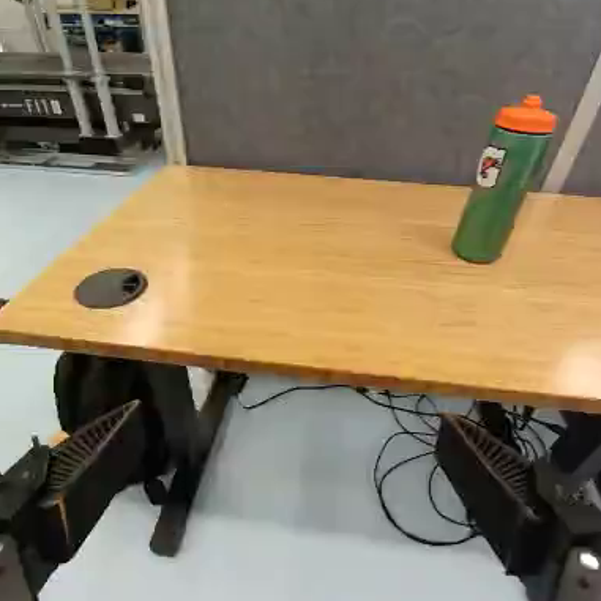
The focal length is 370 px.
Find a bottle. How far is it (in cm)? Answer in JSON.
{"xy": [524, 126], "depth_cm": 45.1}
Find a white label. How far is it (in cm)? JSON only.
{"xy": [489, 166], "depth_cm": 49.8}
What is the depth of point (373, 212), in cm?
70.9
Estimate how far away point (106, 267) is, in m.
0.545
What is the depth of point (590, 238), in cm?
65.7
